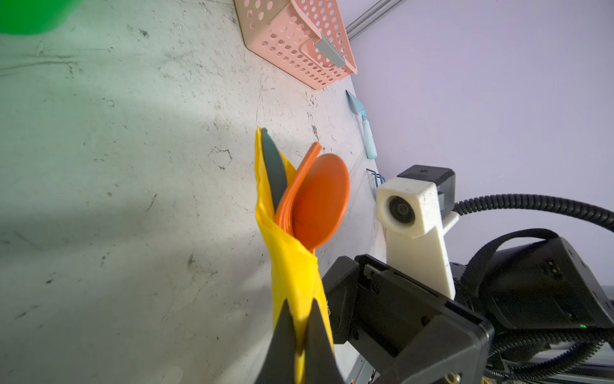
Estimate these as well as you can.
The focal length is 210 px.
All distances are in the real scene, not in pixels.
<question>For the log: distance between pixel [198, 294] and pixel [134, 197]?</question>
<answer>7.5 cm.</answer>
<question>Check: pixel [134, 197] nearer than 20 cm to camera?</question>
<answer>Yes.</answer>
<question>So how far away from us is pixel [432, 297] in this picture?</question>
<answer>15.0 cm.</answer>
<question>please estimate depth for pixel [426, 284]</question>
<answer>16.3 cm.</answer>
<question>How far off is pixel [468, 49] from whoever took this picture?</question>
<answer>57.6 cm.</answer>
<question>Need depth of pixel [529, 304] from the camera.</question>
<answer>15.6 cm.</answer>
